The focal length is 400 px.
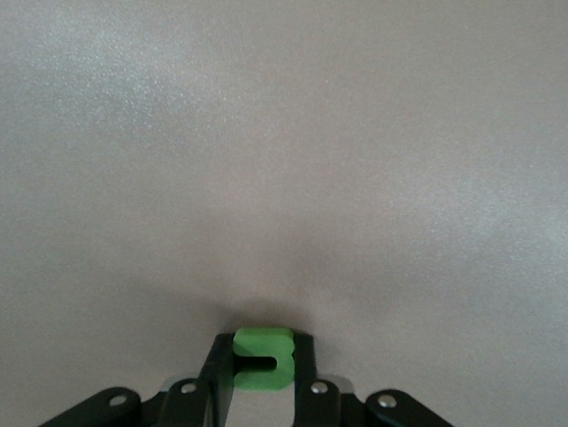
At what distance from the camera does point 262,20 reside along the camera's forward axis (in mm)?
144

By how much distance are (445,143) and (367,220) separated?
4.1 cm

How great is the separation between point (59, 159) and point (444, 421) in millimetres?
155

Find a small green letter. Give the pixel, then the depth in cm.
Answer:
(262, 360), 15.5 cm

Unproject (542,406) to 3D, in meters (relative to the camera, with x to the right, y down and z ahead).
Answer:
(0.106, 0.079, 0.157)

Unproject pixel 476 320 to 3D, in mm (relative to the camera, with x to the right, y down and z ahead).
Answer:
(77, 42, 154)

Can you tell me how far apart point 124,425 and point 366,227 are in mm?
102

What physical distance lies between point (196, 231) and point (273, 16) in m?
0.084

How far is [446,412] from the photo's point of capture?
0.158 metres

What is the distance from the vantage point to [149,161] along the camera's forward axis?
0.150 metres

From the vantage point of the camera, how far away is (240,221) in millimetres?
152

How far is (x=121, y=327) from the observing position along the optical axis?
15.6 centimetres

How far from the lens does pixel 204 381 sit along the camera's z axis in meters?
0.121

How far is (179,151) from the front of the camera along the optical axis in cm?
14.9

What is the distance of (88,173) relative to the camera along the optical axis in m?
0.150
